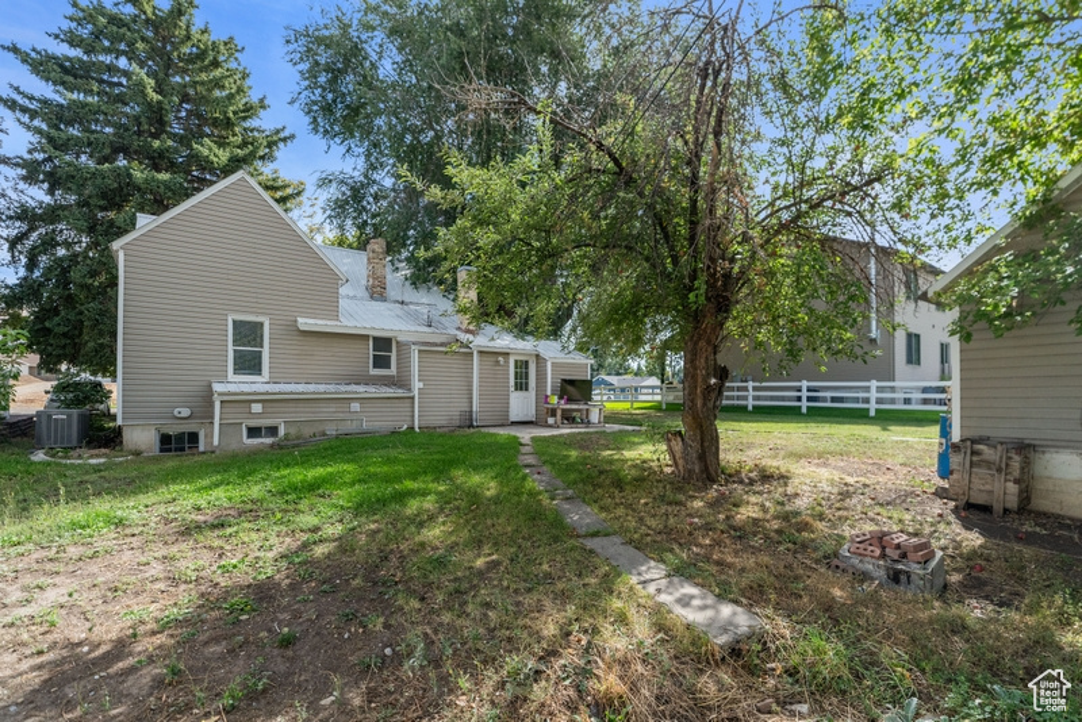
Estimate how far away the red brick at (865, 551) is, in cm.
388.7
